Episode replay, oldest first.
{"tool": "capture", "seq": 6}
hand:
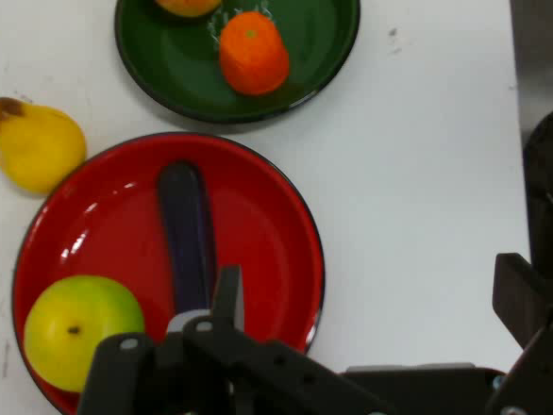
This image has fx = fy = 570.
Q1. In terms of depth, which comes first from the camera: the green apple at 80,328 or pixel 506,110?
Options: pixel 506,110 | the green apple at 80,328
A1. the green apple at 80,328

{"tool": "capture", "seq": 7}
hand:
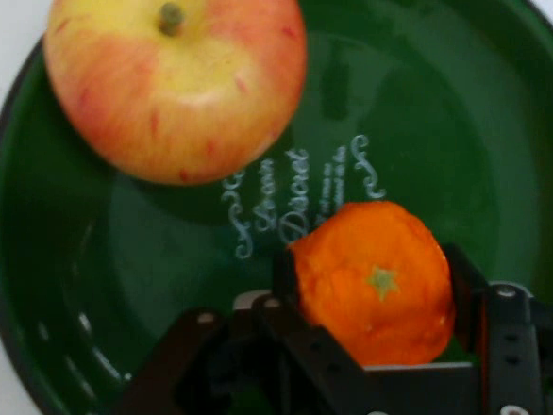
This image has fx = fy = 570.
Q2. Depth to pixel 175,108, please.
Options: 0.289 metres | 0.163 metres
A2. 0.163 metres

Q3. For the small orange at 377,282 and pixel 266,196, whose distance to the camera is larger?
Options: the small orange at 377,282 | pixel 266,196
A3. pixel 266,196

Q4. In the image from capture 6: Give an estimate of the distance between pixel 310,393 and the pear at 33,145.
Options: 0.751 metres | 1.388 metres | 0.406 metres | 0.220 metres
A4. 0.406 metres

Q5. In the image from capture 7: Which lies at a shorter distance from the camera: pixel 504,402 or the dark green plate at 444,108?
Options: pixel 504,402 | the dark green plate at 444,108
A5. pixel 504,402

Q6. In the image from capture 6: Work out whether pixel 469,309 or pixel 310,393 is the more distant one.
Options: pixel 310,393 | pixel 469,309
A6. pixel 469,309

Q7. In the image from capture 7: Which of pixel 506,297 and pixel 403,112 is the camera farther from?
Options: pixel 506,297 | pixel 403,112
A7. pixel 403,112

